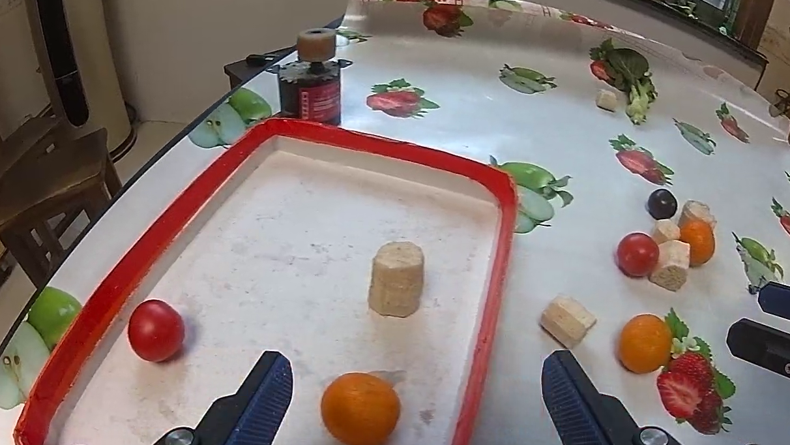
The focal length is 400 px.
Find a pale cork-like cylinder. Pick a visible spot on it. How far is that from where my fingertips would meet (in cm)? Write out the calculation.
Where the fingertips would meet: pixel (415, 354), depth ≈ 13.1 cm
Pale cork-like cylinder: pixel (397, 278), depth ≈ 20.5 cm
Ahead = object depth - fingertip depth = 20.5 - 13.1 = 7.4 cm
Right of the fingertips ≈ -0.9 cm
Down from the fingertips ≈ -2.0 cm
Total distance = √(ahead² + right² + down²) = √(7.4² + (-0.9)² + (-2.0)²) = 7.7 cm
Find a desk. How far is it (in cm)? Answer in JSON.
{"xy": [502, 96], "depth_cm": 44.0}
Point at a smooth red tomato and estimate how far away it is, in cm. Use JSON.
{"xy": [156, 331], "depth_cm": 17.2}
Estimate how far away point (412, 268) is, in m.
0.204
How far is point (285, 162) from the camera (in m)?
0.309
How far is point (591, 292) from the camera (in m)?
0.251
